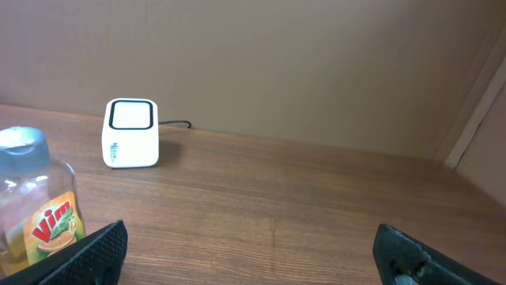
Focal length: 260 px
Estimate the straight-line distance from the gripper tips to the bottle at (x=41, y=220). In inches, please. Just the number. 7.7
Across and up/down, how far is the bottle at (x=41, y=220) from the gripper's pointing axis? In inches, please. 6.5 to the left; 2.6 down
